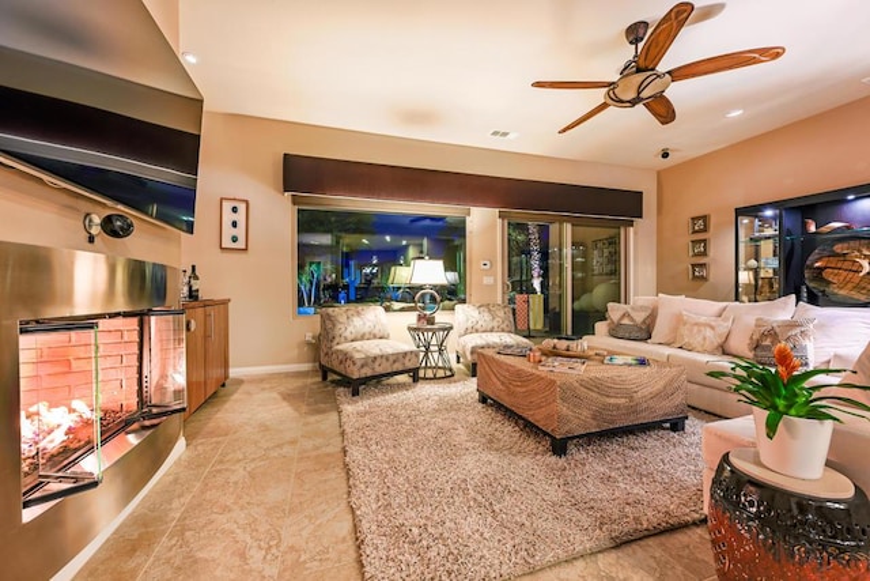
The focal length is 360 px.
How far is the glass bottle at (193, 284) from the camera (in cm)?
342.2
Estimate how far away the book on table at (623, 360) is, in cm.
247.7
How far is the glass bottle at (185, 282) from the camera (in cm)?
331.5
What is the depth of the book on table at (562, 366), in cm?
235.5
